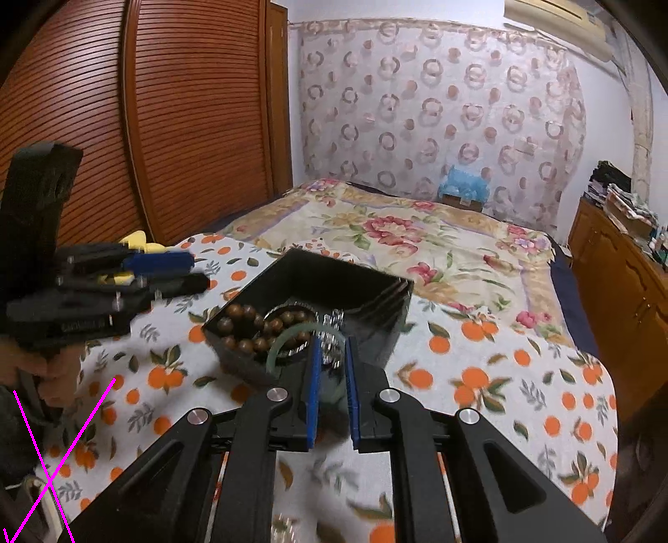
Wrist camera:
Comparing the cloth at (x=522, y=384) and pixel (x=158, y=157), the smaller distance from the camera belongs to the cloth at (x=522, y=384).
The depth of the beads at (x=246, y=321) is 0.203 m.
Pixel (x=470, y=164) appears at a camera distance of 1.583 m.
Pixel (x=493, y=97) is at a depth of 1.194 m.
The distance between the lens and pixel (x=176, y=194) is 0.816 m.
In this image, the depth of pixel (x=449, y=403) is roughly 0.179 m.
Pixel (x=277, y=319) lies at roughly 0.235 m from the camera.
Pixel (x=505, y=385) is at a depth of 0.183 m.
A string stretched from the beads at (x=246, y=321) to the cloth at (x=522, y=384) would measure 0.260 m.
